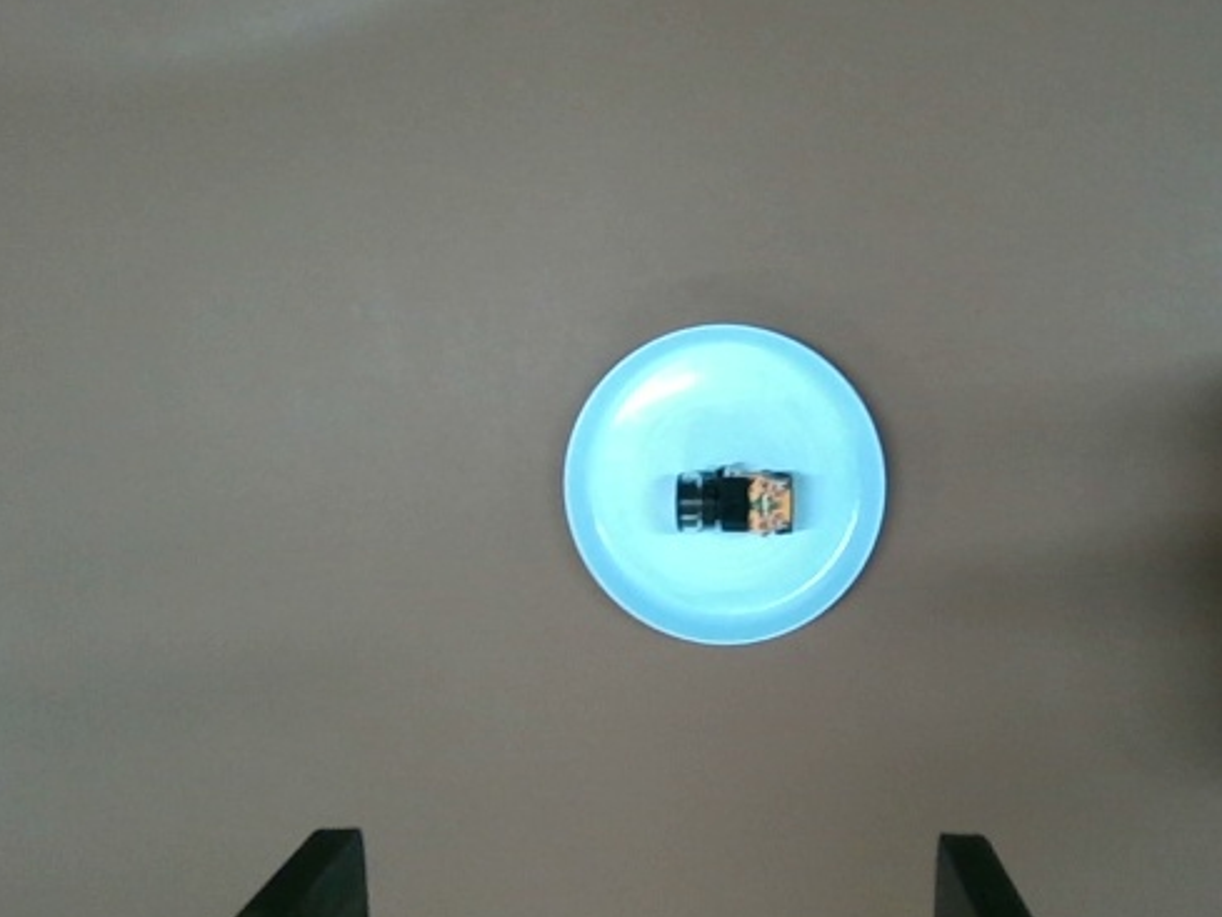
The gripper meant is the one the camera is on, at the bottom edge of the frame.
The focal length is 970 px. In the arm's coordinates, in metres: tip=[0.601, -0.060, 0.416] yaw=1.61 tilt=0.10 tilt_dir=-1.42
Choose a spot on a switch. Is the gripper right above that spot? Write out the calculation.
Switch: at (738, 503)
Where the gripper would land: (768, 555)
Error right in the picture ≈ -0.015 m
Error up in the picture ≈ 0.034 m
Picture right, in the arm's axes = (cos(yaw), sin(yaw)) = (cos(1.61), sin(1.61)) = (-0.039, 0.999)
Picture up, in the arm's axes = (-sin(yaw), cos(yaw)) = (-0.999, -0.039)
Move = error right · picture right + error up · picture up = -0.015 · (-0.039, 0.999) + 0.034 · (-0.999, -0.039) = (-0.033, -0.016) m
New position = tip + move = (0.601, -0.060) + (-0.033, -0.016) = (0.568, -0.076) m
Length of the move = √((-0.033)² + (-0.016)²) = 0.037 m
Lined up (within 0.02 m)? 0.037 ≥ 0.02, so no
